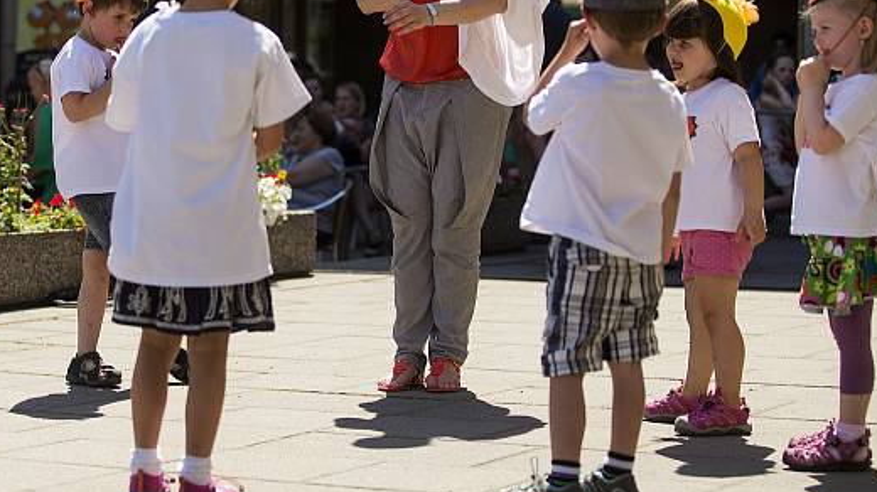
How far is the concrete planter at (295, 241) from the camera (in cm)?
1220.3
